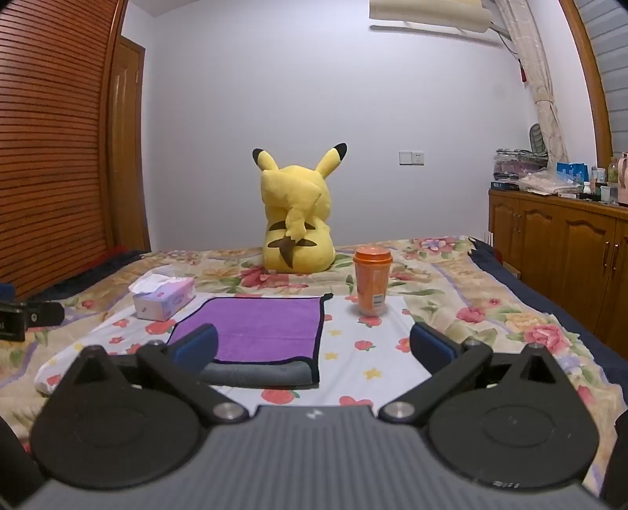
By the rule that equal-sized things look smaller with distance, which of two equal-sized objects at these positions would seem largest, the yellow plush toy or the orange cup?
the orange cup

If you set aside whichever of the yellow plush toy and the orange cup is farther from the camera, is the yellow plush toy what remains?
no

